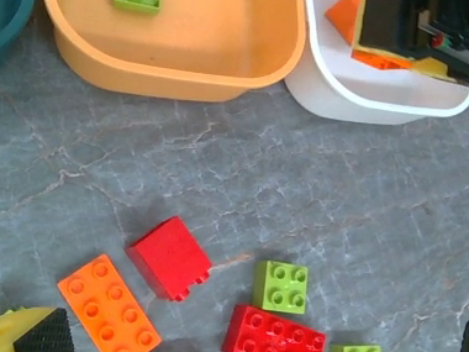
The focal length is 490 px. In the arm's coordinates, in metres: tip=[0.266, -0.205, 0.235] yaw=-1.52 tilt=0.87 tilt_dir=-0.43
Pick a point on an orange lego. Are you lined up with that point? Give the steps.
Orange lego: at (95, 290)
Where the gripper would land, going straight down: (91, 312)
Gap right in the image ≈ 0.003 m
Gap up in the image ≈ 0.011 m
Image right, in the arm's axes = (cos(yaw), sin(yaw)) = (cos(-1.52), sin(-1.52)) = (0.051, -0.999)
Image up, in the arm's axes = (-sin(yaw), cos(yaw)) = (0.999, 0.051)
Move = gap right · image right + gap up · image up = 0.003 · (0.051, -0.999) + 0.011 · (0.999, 0.051) = (0.011, -0.002) m
Goal = tip + move = (0.266, -0.205) + (0.011, -0.002) = (0.277, -0.207) m
Length of the move = √(0.011² + (-0.002)²) = 0.011 m
Lined up (within 0.02 m)? 0.011 < 0.02, so yes
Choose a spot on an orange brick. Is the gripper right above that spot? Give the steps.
Orange brick: at (342, 15)
Where the gripper would land, going straight down: (91, 312)
Gap right in the image ≈ 0.183 m
Gap up in the image ≈ 0.238 m
Image right, in the arm's axes = (cos(yaw), sin(yaw)) = (cos(-1.52), sin(-1.52)) = (0.051, -0.999)
Image up, in the arm's axes = (-sin(yaw), cos(yaw)) = (0.999, 0.051)
Move = gap right · image right + gap up · image up = 0.183 · (0.051, -0.999) + 0.238 · (0.999, 0.051) = (0.247, -0.171) m
Goal = tip + move = (0.266, -0.205) + (0.247, -0.171) = (0.513, -0.376) m
Length of the move = √(0.247² + (-0.171)²) = 0.300 m
Lined up (within 0.02 m)? 0.300 ≥ 0.02, so no
